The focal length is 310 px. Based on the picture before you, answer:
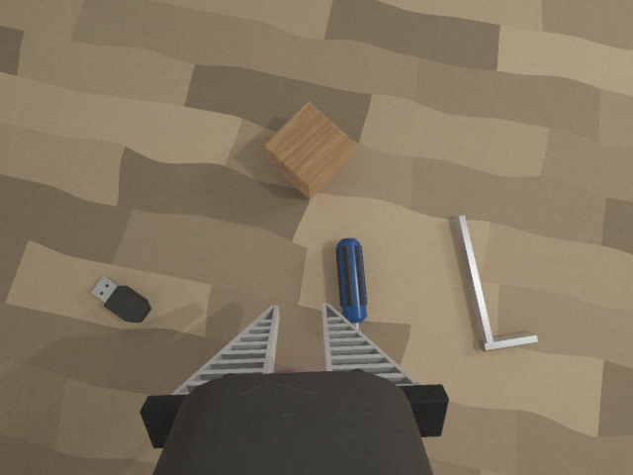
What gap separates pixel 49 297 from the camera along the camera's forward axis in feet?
0.639

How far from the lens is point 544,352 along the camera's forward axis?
0.624 feet

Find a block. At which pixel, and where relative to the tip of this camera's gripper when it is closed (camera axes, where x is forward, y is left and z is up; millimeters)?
(309, 149), offset (43, -3, 83)

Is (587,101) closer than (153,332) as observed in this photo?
No

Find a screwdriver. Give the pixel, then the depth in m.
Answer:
(351, 280), 0.182 m

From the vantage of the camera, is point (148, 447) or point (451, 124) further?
point (451, 124)

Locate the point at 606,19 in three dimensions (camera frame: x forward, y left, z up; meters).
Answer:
(0.224, -0.208, 0.156)

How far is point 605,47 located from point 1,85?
423mm

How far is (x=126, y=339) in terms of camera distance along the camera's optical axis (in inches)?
7.53

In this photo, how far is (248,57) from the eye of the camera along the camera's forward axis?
219 millimetres

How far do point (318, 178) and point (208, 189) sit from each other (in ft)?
0.252

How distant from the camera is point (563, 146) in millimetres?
210

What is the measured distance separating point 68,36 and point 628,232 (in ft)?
1.320

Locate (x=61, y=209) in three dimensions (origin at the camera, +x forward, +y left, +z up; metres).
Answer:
(0.203, 0.166, 0.018)

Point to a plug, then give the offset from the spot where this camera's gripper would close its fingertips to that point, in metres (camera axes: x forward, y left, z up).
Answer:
(122, 300), offset (0.047, 0.108, -0.005)

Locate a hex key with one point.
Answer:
(479,298)

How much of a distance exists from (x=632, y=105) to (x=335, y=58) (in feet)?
0.677

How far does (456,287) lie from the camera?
19.6cm

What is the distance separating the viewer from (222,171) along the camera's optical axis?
20.7 cm

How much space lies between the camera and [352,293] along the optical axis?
0.180m
